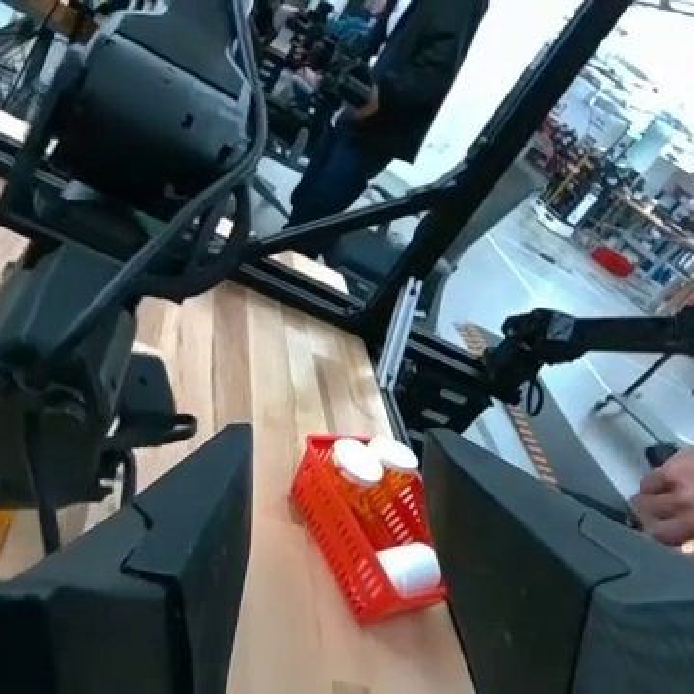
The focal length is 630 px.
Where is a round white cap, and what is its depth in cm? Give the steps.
Pixel: (355, 461)
Edges: (335, 441), (377, 483)
Apparent span = sqrt((377 - 335)^2 + (483 - 441)^2) = 59 px
True span: about 4.7 cm
Depth = focal length * true span / apparent span = 630 * 4.7 / 59 = 50.2 cm
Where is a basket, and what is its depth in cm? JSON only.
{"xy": [373, 598], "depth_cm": 46.3}
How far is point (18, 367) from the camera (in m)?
0.205
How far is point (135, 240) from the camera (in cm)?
24.5
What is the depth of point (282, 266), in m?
0.860
